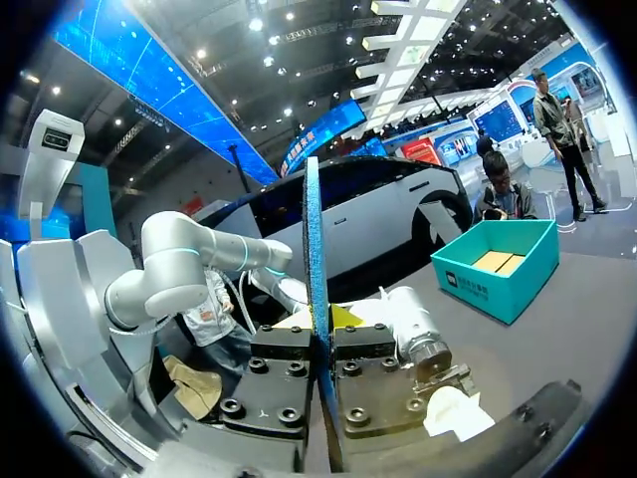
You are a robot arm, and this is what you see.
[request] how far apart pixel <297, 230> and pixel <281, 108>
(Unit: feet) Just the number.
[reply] 14.1
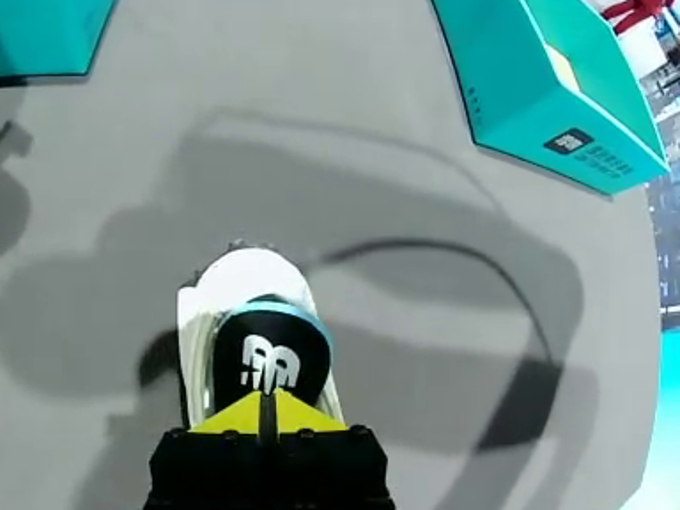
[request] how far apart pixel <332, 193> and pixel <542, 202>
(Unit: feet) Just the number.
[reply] 1.0
